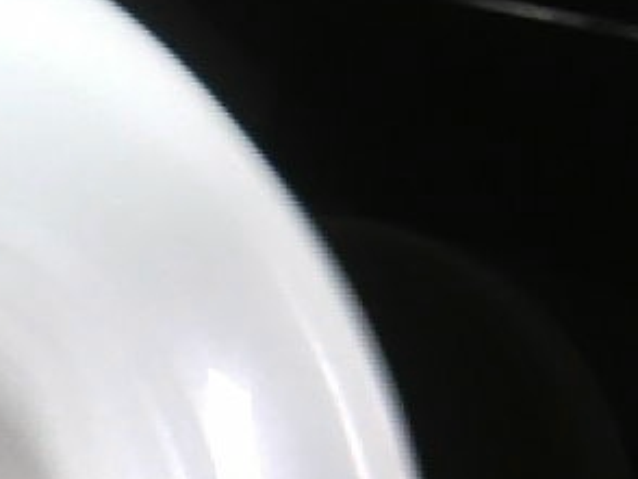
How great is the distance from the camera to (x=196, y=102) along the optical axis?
13.6cm

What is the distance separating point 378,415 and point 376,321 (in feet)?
0.250

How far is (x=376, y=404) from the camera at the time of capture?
12.4cm

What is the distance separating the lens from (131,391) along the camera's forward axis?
0.484ft

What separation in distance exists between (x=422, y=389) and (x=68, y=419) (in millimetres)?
69

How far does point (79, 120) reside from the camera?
146 millimetres

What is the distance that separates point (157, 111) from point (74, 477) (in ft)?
0.172

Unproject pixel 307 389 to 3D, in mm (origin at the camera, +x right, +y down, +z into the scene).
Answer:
(-2, 18, 131)

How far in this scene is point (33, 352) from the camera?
0.507 feet

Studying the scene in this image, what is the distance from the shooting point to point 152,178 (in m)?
0.142

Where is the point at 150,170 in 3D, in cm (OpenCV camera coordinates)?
(-2.2, -0.9, 14.2)

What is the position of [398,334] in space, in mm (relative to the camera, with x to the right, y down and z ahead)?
(15, 18, 199)

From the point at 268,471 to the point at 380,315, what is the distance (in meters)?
0.069

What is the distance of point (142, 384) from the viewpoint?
14.7cm

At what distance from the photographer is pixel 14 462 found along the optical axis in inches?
6.09

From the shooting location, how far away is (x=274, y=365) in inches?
5.29
